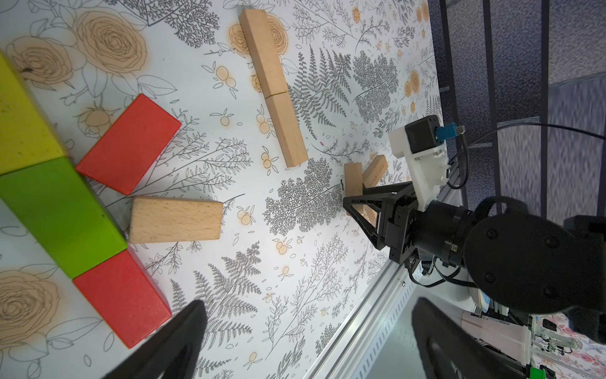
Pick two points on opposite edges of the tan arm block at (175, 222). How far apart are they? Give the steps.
Actual span ≈ 3.0 cm
Opposite edges: (175, 198), (175, 241)
Span in the image = 241 − 198 = 43 px
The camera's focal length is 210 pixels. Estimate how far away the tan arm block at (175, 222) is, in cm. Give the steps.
Distance = focal length × actual span ÷ span in the image = 210 × 3.0 ÷ 43 = 14.7 cm
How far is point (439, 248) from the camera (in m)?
0.234
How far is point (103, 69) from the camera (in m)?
0.150
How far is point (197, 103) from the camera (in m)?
0.190
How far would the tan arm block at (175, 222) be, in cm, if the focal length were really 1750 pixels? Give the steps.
Distance = focal length × actual span ÷ span in the image = 1750 × 3.0 ÷ 43 = 122.1 cm
